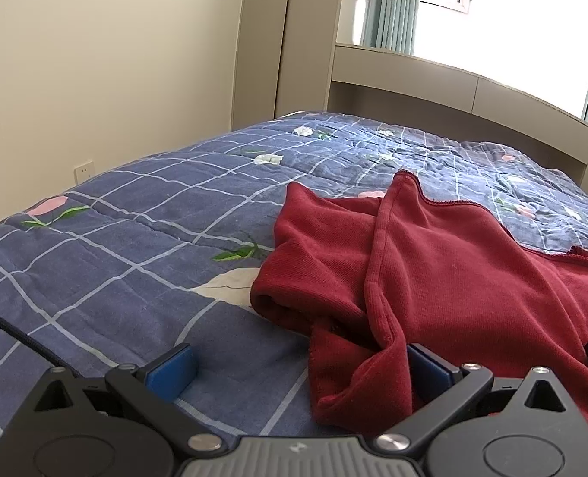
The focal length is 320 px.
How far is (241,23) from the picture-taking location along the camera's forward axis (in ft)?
4.85

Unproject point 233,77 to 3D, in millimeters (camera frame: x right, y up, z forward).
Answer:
(-338, 917, 1634)

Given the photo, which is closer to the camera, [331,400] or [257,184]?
[331,400]

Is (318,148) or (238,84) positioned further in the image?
(238,84)

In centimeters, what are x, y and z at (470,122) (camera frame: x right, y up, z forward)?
(93.7, 65.2, 146.2)

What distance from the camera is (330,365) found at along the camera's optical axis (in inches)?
5.19

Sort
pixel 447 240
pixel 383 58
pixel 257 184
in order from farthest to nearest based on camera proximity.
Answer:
1. pixel 383 58
2. pixel 257 184
3. pixel 447 240

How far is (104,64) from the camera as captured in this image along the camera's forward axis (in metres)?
0.90

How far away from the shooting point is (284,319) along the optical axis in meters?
0.16

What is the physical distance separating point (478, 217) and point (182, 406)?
0.27 m

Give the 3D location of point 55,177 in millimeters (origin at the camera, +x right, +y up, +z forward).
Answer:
(-826, 239, 879)

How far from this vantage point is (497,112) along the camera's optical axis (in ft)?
3.93

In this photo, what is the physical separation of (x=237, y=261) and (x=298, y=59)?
5.150ft

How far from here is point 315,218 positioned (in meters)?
0.22

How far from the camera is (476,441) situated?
0.05 m

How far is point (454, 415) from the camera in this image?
0.211 feet

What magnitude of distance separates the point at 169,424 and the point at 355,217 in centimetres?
20.0

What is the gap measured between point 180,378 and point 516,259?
241mm

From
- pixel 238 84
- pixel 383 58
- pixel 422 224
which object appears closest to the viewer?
pixel 422 224

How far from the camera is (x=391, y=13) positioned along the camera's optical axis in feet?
4.95

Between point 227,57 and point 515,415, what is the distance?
1.84 metres

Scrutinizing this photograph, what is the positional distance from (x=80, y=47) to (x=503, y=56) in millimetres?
2088

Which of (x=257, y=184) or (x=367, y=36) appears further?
(x=367, y=36)
